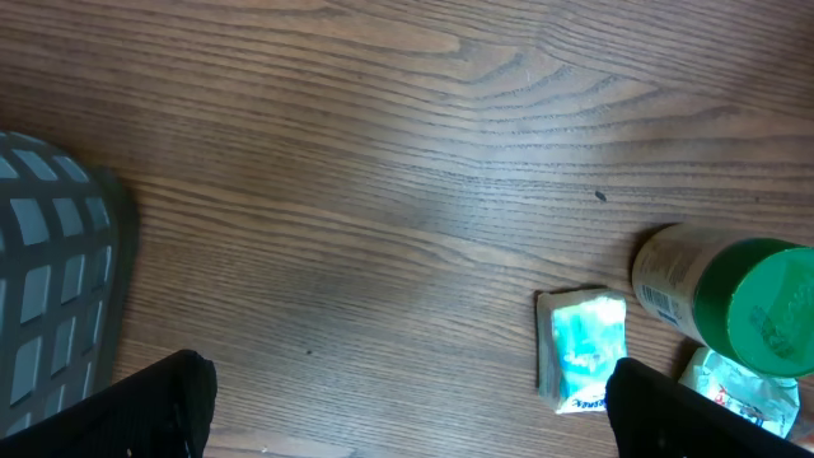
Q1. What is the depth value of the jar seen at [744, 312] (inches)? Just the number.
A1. 7.6

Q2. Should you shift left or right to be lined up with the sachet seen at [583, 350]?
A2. right

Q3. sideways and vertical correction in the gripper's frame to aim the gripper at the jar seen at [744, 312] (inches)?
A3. 6.3 right, 1.9 down

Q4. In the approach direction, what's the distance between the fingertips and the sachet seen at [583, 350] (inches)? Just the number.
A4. 4.8

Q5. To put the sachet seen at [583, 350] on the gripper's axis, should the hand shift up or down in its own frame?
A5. down

